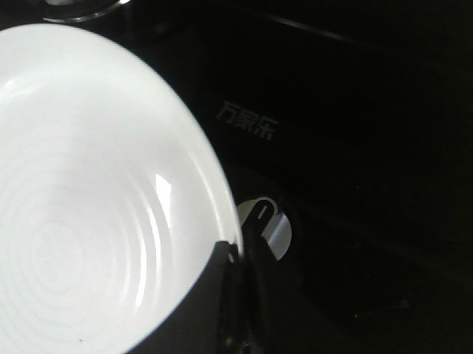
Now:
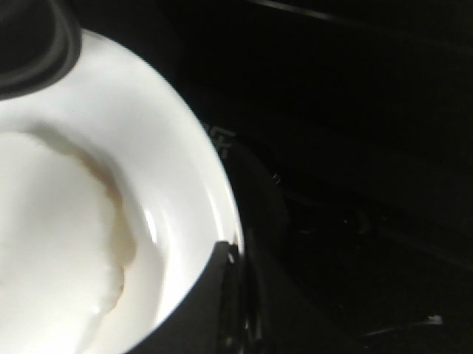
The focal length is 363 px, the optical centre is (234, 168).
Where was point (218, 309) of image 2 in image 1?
on the gripper
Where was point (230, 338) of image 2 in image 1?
on the gripper
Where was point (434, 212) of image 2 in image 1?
[422, 185]
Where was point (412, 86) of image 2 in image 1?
[410, 94]
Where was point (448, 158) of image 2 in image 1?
[433, 147]
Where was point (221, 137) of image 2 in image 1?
[266, 124]
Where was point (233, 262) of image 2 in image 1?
on the gripper
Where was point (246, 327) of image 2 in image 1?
on the gripper
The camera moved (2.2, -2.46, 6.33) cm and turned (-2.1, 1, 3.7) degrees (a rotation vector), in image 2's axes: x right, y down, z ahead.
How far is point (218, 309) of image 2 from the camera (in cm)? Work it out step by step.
Same point in image 1: it moves with the camera, so can't triangulate
Depth: about 7.5 cm
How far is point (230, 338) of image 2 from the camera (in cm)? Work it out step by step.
Same point in image 1: it moves with the camera, so can't triangulate
Depth: about 6.7 cm
